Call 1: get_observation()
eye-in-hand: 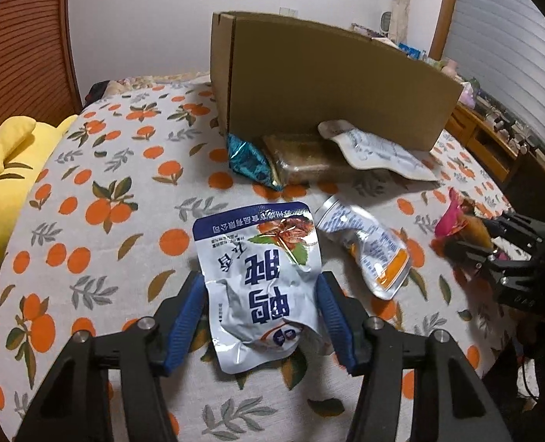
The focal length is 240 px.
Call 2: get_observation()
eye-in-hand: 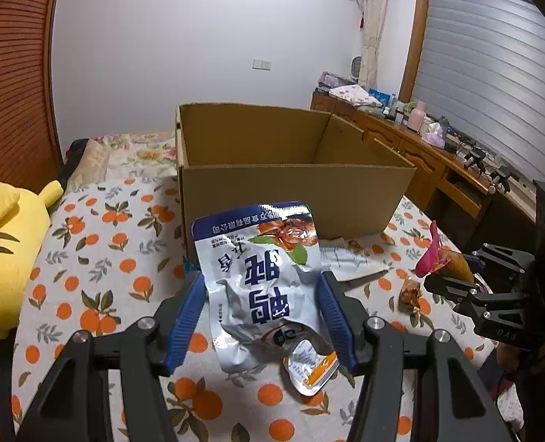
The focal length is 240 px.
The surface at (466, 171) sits 99.8 centimeters from the camera.
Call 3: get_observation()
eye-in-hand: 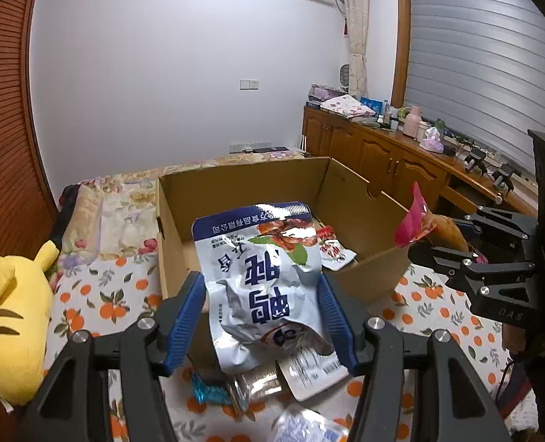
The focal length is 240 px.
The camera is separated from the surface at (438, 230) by 14.5 centimeters.
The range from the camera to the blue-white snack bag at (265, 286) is 10.7 centimeters.
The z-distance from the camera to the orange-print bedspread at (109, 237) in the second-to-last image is 25.4 centimeters.
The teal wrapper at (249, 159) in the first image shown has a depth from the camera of 18.0 centimeters.
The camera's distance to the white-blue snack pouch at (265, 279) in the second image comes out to 10.9 centimeters.
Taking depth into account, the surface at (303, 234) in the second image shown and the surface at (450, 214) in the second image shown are 170.5 centimeters apart.
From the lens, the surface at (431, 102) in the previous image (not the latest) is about 142.6 centimeters away.
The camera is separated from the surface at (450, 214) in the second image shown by 131.8 centimeters.
